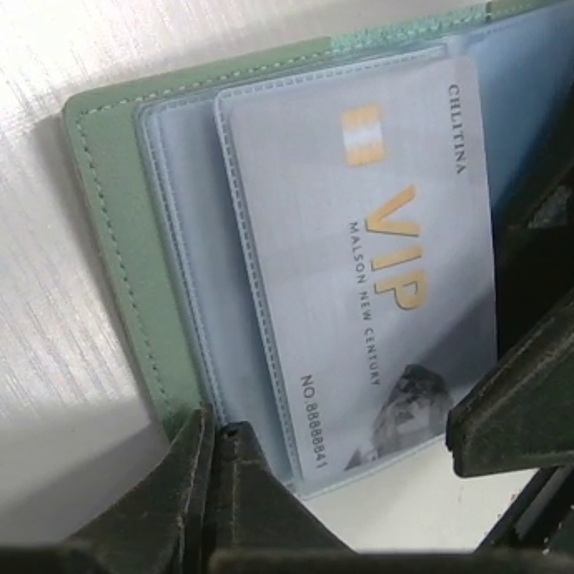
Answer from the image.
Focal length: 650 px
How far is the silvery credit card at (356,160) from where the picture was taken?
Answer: That's 13.1 cm.
